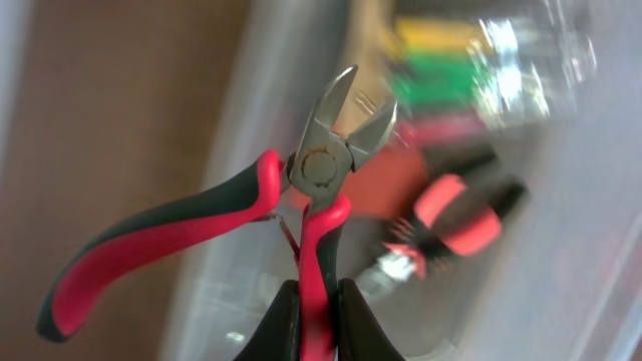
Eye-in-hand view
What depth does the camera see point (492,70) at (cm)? about 21.5 centimeters
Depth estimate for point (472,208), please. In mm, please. about 229 millimeters
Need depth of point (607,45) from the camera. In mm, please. about 209 millimeters
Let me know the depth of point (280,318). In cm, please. about 6.8 centimeters
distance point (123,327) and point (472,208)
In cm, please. about 30.8 centimeters
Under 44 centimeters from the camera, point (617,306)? yes
